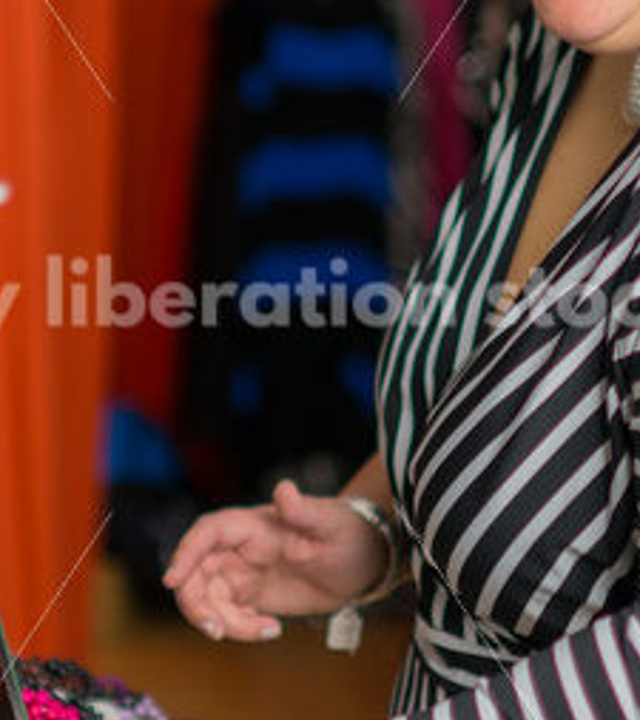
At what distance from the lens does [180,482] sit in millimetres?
3578

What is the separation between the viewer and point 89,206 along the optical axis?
2647mm

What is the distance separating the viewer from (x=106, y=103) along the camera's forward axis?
2776 millimetres

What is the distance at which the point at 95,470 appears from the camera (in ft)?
9.40

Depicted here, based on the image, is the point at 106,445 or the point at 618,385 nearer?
the point at 618,385

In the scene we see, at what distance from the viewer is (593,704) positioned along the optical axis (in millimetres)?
842

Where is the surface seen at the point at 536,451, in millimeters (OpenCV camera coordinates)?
(120, 51, 944)

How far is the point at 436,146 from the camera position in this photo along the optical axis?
3.21 meters

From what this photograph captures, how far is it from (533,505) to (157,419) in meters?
2.64

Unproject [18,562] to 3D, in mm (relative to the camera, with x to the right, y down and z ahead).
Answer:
(-427, 286, 2375)

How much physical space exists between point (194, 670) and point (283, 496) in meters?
2.10

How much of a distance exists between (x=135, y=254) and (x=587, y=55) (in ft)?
7.60

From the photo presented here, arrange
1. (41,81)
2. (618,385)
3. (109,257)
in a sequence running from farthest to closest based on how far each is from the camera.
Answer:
(109,257) → (41,81) → (618,385)

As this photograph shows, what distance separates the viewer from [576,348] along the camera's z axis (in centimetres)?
92

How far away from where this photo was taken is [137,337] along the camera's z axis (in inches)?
140

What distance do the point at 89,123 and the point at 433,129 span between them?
83 cm

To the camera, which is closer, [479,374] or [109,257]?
[479,374]

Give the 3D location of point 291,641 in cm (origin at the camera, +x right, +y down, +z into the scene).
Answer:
(-6, 58, 351)

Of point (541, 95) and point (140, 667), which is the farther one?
point (140, 667)

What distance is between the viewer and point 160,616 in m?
3.47

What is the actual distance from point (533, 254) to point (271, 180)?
2.07 m

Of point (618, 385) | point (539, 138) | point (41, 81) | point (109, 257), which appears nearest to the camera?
point (618, 385)

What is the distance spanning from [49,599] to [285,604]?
1355 millimetres
